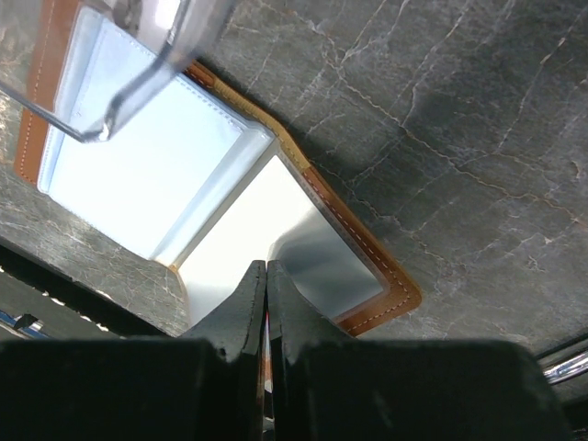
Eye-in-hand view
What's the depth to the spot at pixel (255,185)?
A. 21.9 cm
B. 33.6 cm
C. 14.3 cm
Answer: C
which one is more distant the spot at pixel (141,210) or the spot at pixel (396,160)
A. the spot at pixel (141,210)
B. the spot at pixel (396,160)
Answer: A
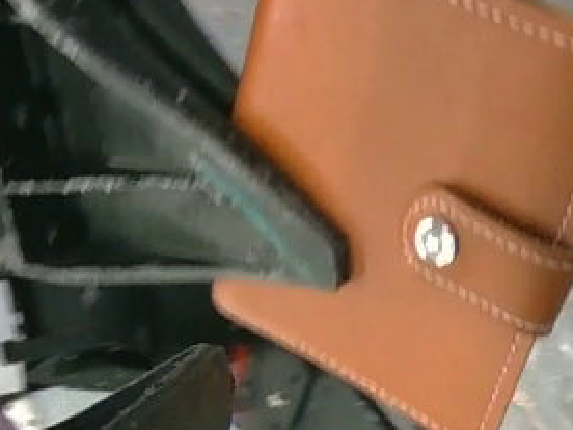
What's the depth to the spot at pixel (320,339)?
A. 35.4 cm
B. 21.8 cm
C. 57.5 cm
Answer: B
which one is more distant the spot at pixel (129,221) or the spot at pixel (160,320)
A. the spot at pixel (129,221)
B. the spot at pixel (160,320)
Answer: B
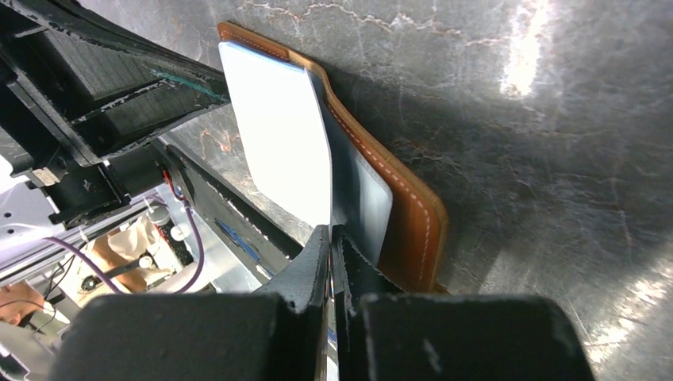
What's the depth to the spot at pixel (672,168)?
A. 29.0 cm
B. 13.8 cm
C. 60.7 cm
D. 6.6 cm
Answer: D
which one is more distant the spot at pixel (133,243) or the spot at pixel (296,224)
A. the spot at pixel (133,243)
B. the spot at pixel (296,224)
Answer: A
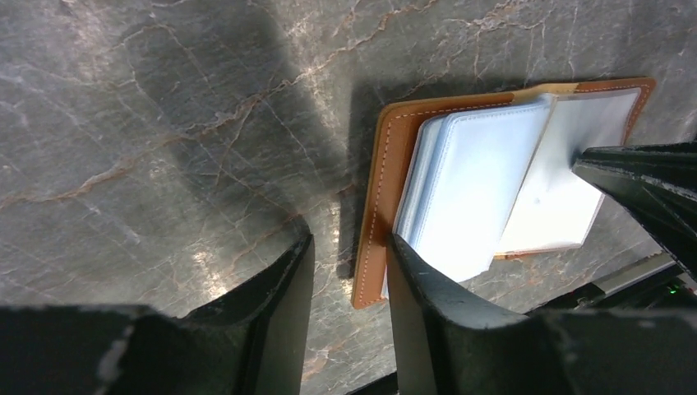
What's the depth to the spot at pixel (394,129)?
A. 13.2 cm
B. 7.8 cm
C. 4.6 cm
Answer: A
